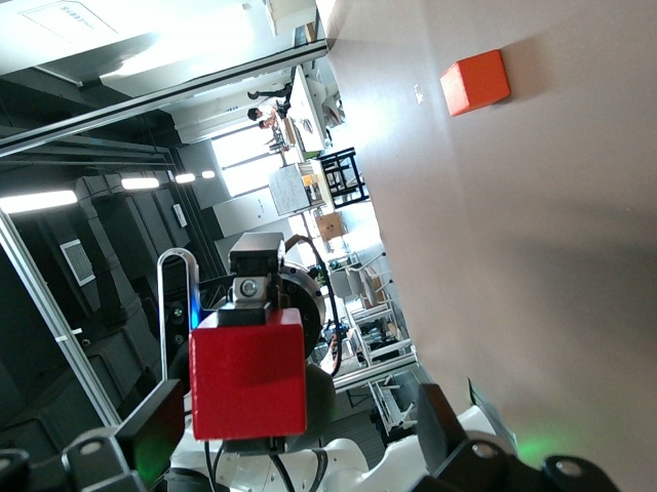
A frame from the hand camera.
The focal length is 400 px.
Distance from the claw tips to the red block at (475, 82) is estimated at 371 mm.
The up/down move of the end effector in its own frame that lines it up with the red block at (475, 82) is 201 mm up.
